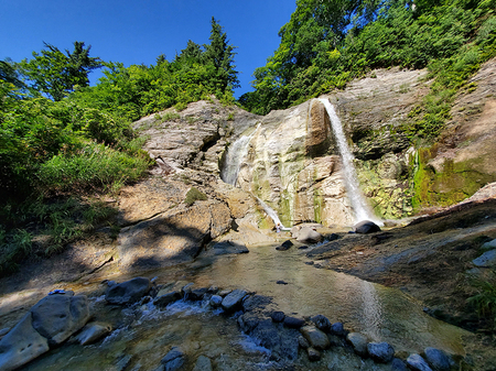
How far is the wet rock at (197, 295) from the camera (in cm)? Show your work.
Edges: (187, 294), (207, 292)
True size ~ 32.7 cm
Apparent size = sqrt((207 - 187)**2 + (294 - 292)**2) = 20 px
Focal length ~ 180 px
Depth = focal length * true size / apparent size = 180 * 32.7 / 20 = 294.3 cm
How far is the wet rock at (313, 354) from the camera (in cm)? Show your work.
Edges: (312, 347), (312, 361)
True size ~ 12.4 cm
Apparent size = 361 - 347 = 14 px
Depth = focal length * true size / apparent size = 180 * 12.4 / 14 = 159.4 cm
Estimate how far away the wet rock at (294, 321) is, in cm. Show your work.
Edges: (283, 320), (305, 323)
True size ~ 23.7 cm
Apparent size = sqrt((305 - 283)**2 + (323 - 320)**2) = 22 px
Depth = focal length * true size / apparent size = 180 * 23.7 / 22 = 193.9 cm
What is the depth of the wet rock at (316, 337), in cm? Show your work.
Edges: (300, 328), (329, 346)
True size ~ 32.6 cm
Apparent size = sqrt((329 - 300)**2 + (346 - 328)**2) = 34 px
Depth = focal length * true size / apparent size = 180 * 32.6 / 34 = 172.6 cm
